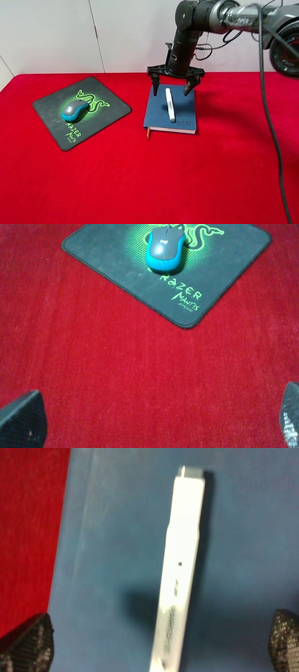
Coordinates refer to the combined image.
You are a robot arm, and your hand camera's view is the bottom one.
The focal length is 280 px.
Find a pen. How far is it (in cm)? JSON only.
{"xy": [181, 569], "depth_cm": 14.1}
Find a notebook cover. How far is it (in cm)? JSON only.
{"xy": [112, 541], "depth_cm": 15.8}
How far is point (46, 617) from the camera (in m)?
0.113
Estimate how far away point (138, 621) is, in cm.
17.1
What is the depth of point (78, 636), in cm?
18.2
